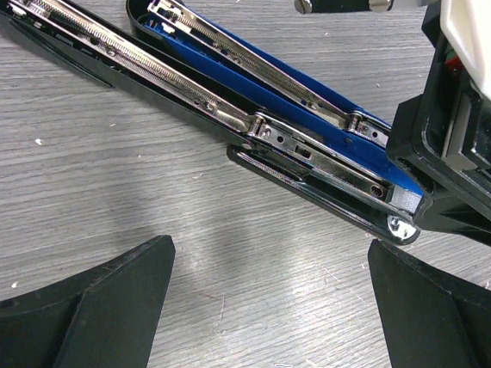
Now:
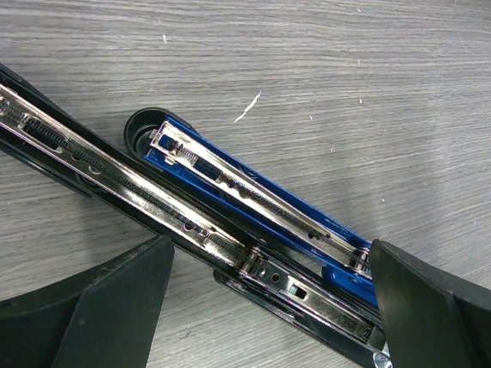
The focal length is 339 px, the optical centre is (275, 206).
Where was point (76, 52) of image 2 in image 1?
out of view
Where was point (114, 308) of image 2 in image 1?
on the gripper
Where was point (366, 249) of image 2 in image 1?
[358, 112]
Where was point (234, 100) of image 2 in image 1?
out of view
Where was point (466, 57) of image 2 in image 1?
out of view
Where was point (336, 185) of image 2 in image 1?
[332, 65]
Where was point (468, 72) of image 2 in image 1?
out of view
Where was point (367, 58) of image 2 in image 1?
out of view
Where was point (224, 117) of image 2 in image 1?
out of view
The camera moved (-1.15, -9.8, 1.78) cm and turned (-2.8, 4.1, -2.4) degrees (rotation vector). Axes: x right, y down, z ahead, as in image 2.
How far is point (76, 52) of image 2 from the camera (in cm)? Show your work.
In image 1: out of view, so can't triangulate
Depth ≈ 15.8 cm
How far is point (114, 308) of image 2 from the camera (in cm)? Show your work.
In image 1: it moves with the camera, so can't triangulate
Depth ≈ 9.7 cm
